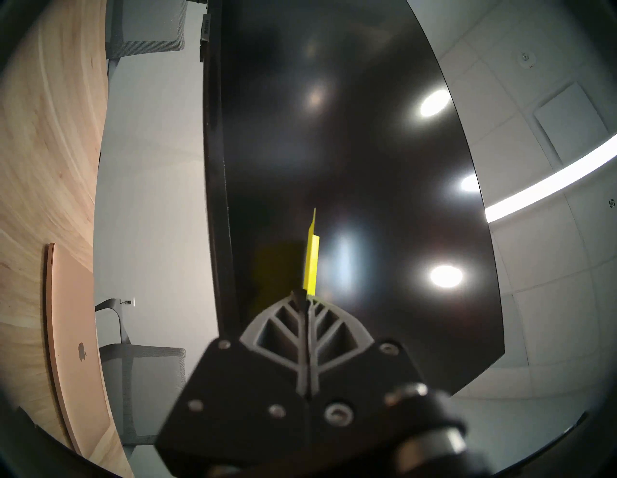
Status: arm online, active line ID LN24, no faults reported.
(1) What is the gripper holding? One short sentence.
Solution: The gripper seems to be holding a thin, bright yellow item.
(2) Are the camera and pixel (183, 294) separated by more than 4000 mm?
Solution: No
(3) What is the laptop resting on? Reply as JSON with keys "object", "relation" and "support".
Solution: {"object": "laptop", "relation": "on", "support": "wooden table"}
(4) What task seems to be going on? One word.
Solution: Grasping
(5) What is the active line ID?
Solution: It is LN24.
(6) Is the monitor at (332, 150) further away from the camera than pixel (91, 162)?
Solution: No
